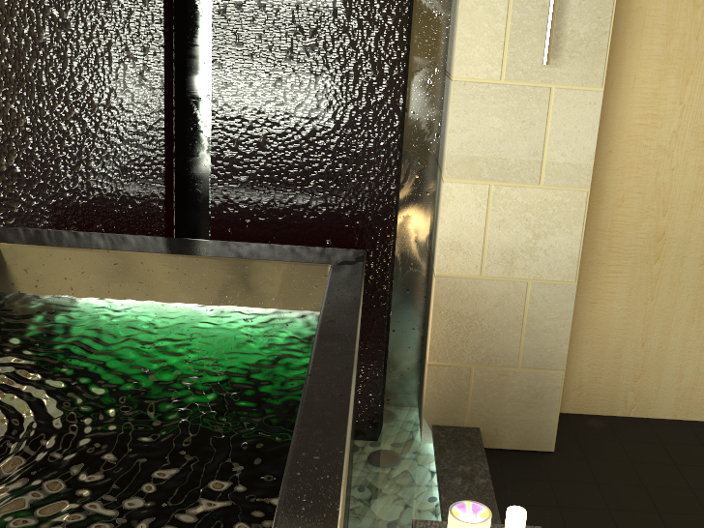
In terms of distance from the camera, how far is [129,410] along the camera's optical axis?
1.68 meters

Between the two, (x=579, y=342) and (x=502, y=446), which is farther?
(x=579, y=342)

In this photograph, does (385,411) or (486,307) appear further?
(385,411)

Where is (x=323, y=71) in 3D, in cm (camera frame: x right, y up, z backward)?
(-8, 58, -260)

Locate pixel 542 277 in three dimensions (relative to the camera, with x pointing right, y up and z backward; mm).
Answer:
(614, -42, -2741)

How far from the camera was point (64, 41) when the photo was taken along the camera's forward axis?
8.57 feet

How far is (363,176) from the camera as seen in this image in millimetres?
2689

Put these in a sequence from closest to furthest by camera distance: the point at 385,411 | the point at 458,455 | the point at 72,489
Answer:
the point at 72,489, the point at 458,455, the point at 385,411

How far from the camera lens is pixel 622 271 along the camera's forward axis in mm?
3062

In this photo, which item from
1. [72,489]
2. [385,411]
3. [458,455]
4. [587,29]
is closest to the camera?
[72,489]

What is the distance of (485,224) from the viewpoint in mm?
2700

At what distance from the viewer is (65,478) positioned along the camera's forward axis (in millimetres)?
1434

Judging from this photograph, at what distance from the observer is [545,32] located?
2.43 m

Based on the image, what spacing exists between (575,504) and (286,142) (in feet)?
4.69

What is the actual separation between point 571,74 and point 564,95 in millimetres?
63

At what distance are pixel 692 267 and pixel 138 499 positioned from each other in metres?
2.32

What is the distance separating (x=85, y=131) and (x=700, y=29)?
6.63 ft

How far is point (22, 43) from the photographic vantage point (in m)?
2.62

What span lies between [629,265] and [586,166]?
587mm

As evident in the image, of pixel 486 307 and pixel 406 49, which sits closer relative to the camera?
pixel 406 49

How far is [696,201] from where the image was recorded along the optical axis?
9.78ft

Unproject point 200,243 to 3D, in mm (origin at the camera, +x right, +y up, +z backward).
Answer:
(-424, 58, -2442)

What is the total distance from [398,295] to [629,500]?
104 cm
